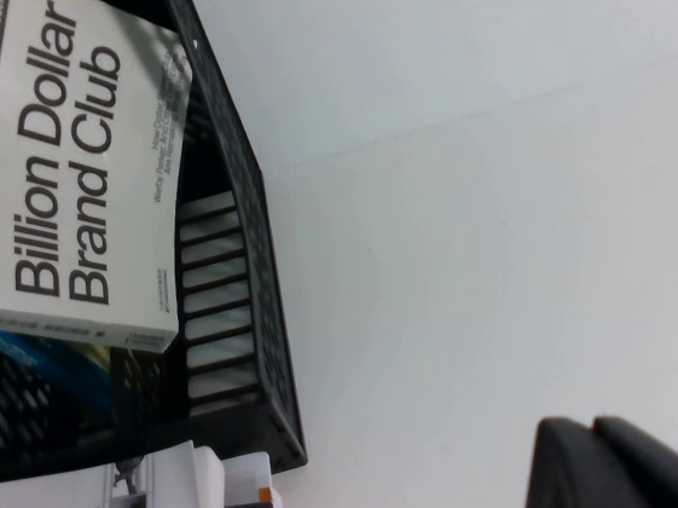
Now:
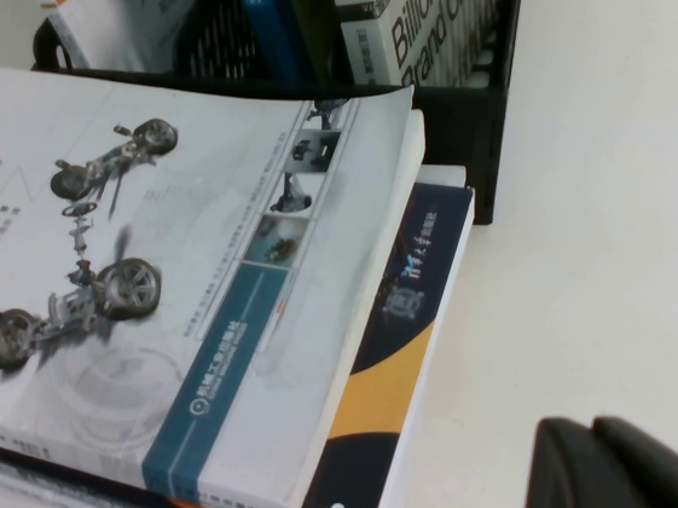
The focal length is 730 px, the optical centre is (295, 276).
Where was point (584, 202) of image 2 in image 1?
[373, 413]
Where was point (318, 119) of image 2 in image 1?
[123, 483]
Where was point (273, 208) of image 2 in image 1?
out of view
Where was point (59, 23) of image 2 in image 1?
out of view
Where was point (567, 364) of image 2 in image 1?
out of view
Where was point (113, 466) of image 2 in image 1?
out of view
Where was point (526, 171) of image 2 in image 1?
[320, 395]
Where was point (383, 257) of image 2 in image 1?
out of view
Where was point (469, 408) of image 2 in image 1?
out of view
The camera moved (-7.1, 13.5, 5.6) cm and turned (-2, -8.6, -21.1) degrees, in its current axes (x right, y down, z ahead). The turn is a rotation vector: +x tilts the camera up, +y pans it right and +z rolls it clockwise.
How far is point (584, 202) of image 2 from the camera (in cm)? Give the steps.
Same point in image 1: (373, 413)
Lens distortion: small
Without the rotation = (373, 413) rotated by (2, 8.6, 21.1) degrees = (432, 429)
Disparity in y = 429 − 202 = 227 px
Pixels from centre = 429 − 276 = 153 px
Depth = (focal length × move down − pixels from centre × move ahead) ÷ disparity = (730 × 13.5 − 153 × 5.6) ÷ 227 = (9855 − 856.8) ÷ 227 = 8998.2 ÷ 227 = 39.6 cm
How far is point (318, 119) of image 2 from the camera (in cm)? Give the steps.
Same point in image 1: (123, 483)
Lens distortion: small
Without the rotation = (123, 483) rotated by (2, 8.6, 21.1) degrees = (179, 397)
Disparity in y = 397 − 119 = 278 px
Pixels from centre = 397 − 276 = 121 px
Depth = (focal length × move down − pixels from centre × move ahead) ÷ disparity = (730 × 13.5 − 121 × 5.6) ÷ 278 = (9855 − 677.6) ÷ 278 = 9177.4 ÷ 278 = 33.0 cm
